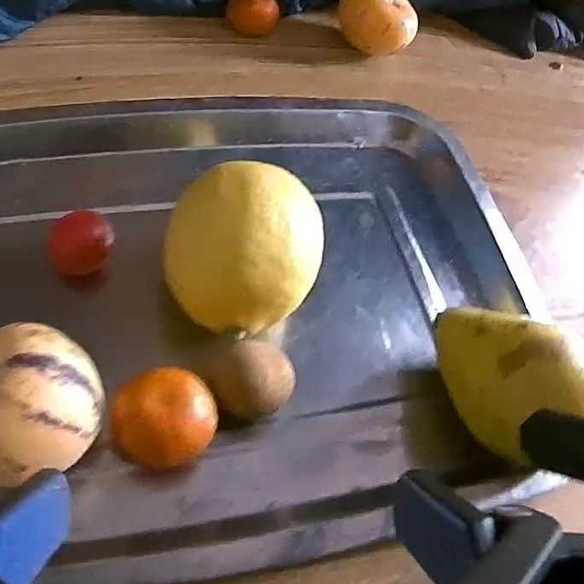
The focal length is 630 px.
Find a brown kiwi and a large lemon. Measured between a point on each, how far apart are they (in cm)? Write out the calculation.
Brown kiwi: pixel (249, 380), depth ~ 20.7 cm
Large lemon: pixel (243, 245), depth ~ 20.1 cm
Gap across the image ~ 4.4 cm
Depth gap = 20.7 - 20.1 = 0.6 cm
Straight-line distance = sqrt(gap across the image**2 + depth gap**2) = sqrt(4.4**2 + 0.6**2) = 4.4 cm
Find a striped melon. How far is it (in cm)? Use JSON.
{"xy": [20, 403], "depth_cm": 16.4}
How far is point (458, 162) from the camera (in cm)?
29.1
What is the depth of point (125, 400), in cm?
19.3
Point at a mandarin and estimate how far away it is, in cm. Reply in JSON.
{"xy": [164, 418], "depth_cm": 19.1}
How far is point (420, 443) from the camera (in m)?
0.228
